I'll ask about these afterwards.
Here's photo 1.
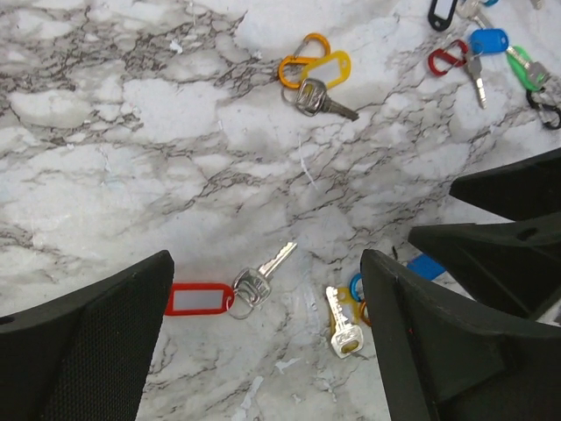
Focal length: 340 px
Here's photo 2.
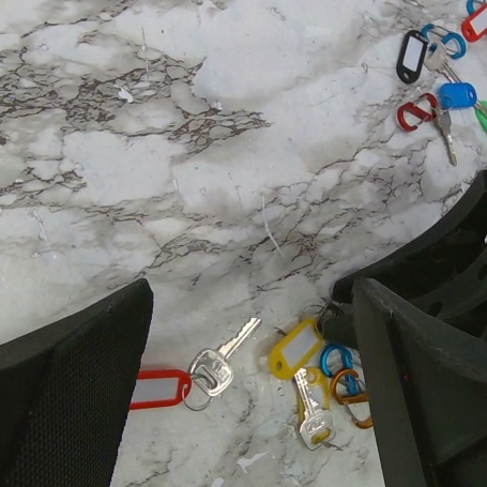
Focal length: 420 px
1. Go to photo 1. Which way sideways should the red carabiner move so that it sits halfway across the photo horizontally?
left
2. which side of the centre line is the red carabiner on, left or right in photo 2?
right
